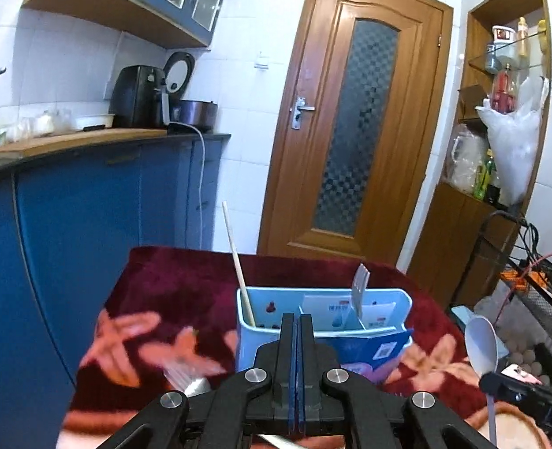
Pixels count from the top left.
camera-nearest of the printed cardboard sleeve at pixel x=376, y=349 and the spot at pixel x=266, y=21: The printed cardboard sleeve at pixel x=376, y=349.
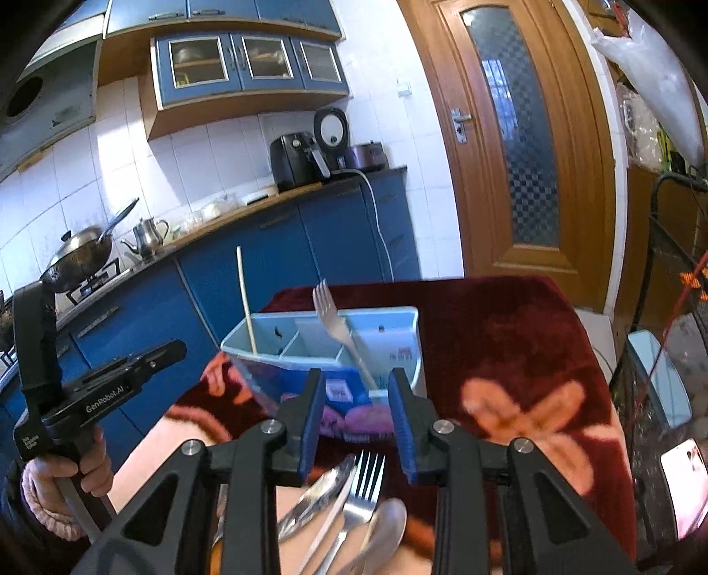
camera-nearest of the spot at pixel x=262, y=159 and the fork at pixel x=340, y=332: The fork at pixel x=340, y=332.
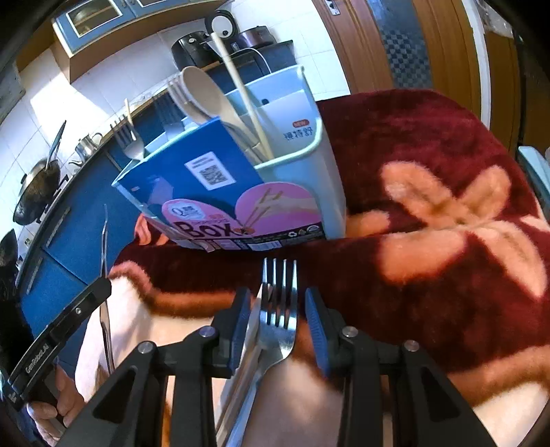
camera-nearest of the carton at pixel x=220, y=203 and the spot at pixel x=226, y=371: The spot at pixel x=226, y=371.
